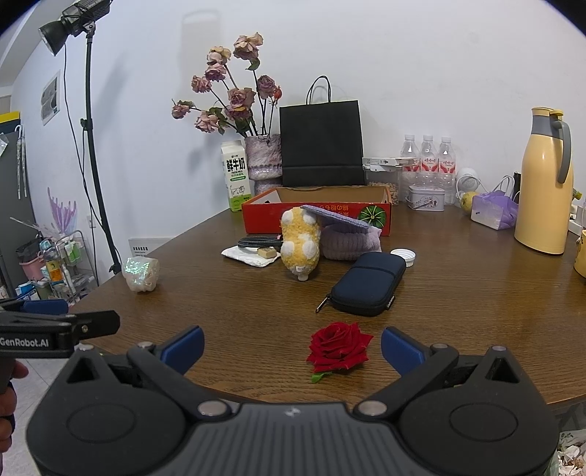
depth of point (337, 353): 226 mm.
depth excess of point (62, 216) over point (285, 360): 1242 mm.
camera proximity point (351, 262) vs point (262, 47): Point (351, 262).
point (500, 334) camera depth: 239 mm.
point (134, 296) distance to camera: 404 mm.
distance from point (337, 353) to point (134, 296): 357 mm.
